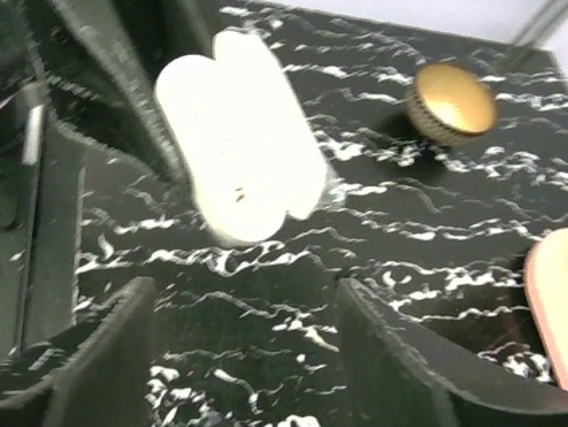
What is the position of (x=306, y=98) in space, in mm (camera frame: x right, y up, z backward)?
(27, 138, -637)

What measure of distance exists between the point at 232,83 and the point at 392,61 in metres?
0.599

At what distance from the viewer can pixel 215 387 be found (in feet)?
1.418

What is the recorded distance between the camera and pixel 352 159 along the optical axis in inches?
24.10

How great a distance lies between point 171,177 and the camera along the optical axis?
0.578 ft

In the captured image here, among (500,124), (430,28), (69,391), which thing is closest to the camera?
(69,391)

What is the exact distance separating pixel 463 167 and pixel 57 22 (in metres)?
0.570

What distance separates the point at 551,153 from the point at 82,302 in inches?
24.92

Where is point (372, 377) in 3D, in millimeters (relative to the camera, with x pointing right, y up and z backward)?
(17, -33, -105)

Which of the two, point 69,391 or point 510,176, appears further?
point 510,176

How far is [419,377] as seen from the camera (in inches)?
3.09

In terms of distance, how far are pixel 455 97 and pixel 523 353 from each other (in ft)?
0.987

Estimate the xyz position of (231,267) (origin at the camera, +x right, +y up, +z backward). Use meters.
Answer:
(-0.050, -0.051, -0.493)

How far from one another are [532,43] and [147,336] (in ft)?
2.959

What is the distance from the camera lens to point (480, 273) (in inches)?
23.16

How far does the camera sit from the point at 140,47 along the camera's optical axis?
8.73 inches

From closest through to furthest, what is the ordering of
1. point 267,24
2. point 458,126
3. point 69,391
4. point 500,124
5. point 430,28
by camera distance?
1. point 69,391
2. point 458,126
3. point 267,24
4. point 500,124
5. point 430,28

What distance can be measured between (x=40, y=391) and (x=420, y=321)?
49.8 cm

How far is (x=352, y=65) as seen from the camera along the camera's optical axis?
0.697m

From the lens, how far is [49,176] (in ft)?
1.575

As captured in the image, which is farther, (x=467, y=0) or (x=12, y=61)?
(x=467, y=0)

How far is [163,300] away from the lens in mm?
455
